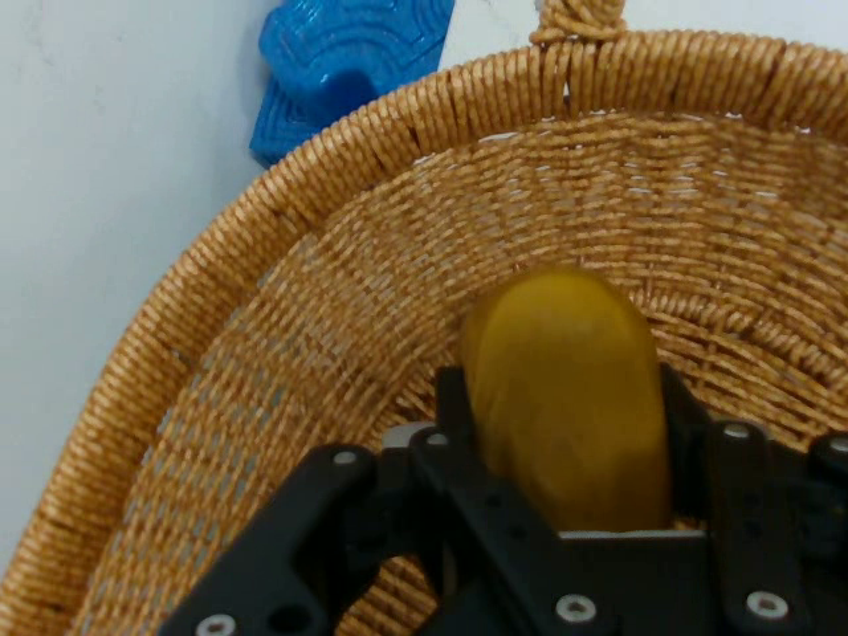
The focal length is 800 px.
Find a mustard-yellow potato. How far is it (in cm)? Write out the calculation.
Location: (561, 365)
Edges: (474, 415), (661, 391)
Size in the image = sqrt((661 - 474)^2 + (415 - 391)^2) = 189 px
True size: about 3.8 cm
Depth = focal length * true size / size in the image = 800 * 3.8 / 189 = 16.1 cm
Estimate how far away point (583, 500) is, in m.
0.152
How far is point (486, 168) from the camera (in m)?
0.227
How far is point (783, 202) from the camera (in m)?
0.215
